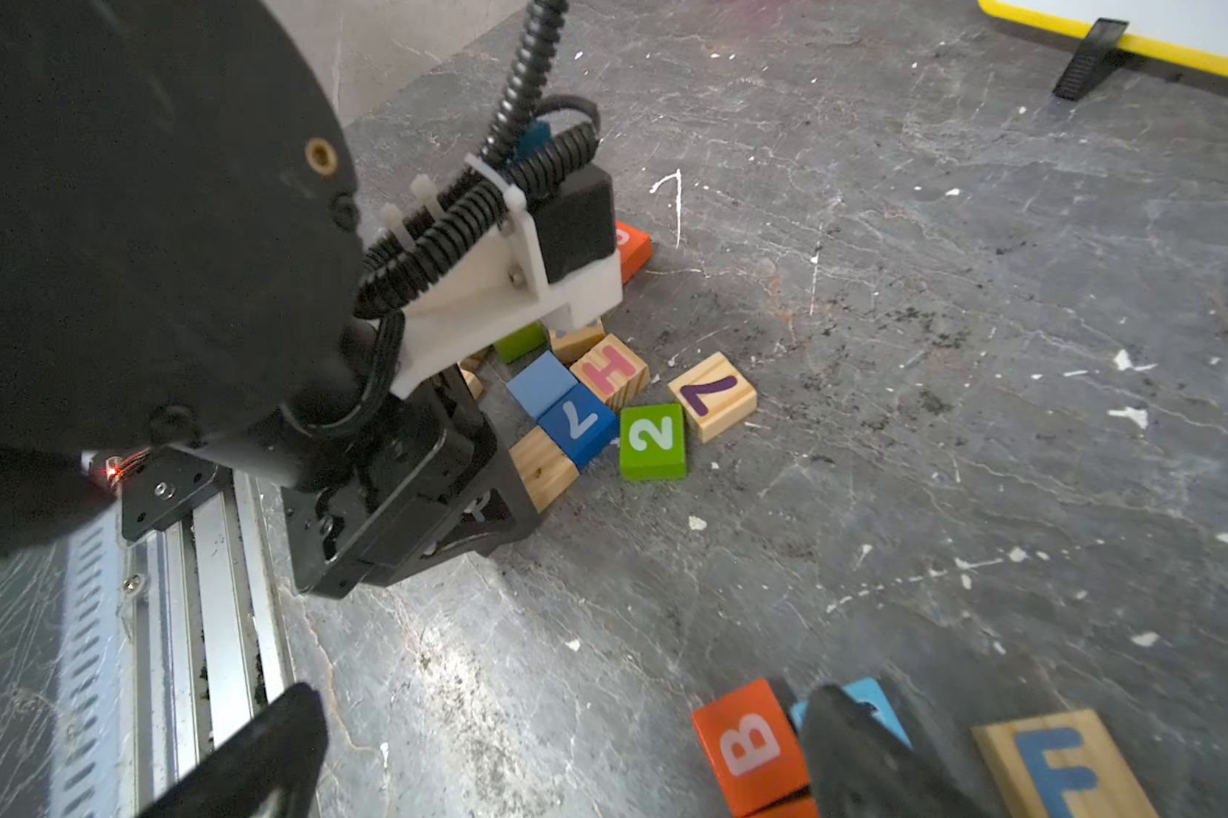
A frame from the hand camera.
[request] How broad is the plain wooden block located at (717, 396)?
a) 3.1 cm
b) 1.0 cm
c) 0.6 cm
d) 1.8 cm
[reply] a) 3.1 cm
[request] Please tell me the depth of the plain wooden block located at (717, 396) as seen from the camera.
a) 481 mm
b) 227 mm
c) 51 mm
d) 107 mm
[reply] b) 227 mm
